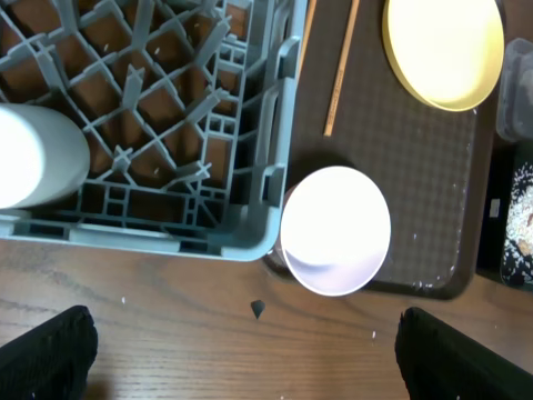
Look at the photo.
Alignment to the white cup at (8,151), two components please: lateral and vertical. [centimeters]
Left by 12.5 centimeters; up by 1.1 centimeters.

How much left-right adjustment before the fingers are lined up with the wooden chopstick at (331,121)? [centimeters]
Right by 9.5 centimeters.

Tool tip moves 5 centimeters along its heading. Still short of the white cup at (8,151) afterwards? (yes/no)
Yes.

How far to go forward till I'm level with the wooden chopstick at (331,121)? [centimeters]
30.9 centimeters.

